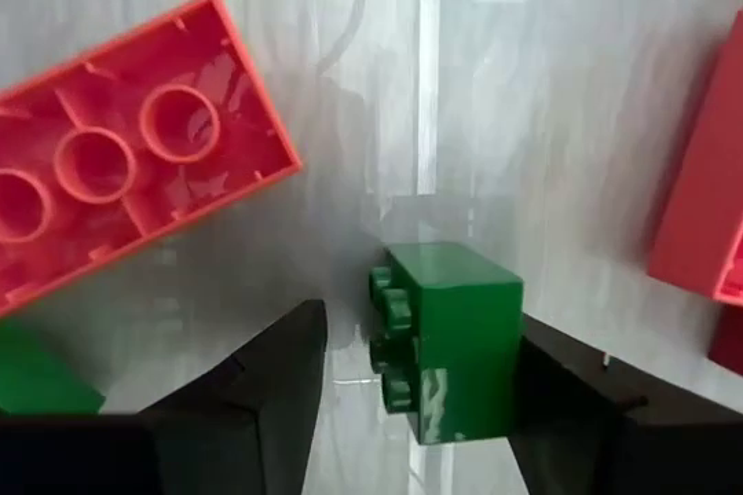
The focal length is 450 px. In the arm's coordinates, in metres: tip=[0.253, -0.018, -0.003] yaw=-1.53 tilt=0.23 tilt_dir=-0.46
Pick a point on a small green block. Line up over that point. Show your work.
Small green block: at (446, 337)
Spot straight below the gripper: (395, 323)
Gap right in the image ≈ 0.002 m
Gap up in the image ≈ 0.007 m, after correcting for the viewing angle (in raw pixels, the point is below the landing spot)
Image right, in the arm's axes = (cos(yaw), sin(yaw)) = (cos(-1.53), sin(-1.53)) = (0.041, -0.999)
Image up, in the arm's axes = (-sin(yaw), cos(yaw)) = (0.999, 0.041)
Move = gap right × image right + gap up × image up = 0.002 × (0.041, -0.999) + 0.007 × (0.999, 0.041) = (0.007, -0.002) m
Target = tip + move = (0.253, -0.018) + (0.007, -0.002) = (0.260, -0.020) m
Distance to move = √(0.007² + (-0.002)²) = 0.007 m
Lined up to begin with (within 0.02 m)? 0.007 < 0.02, so yes
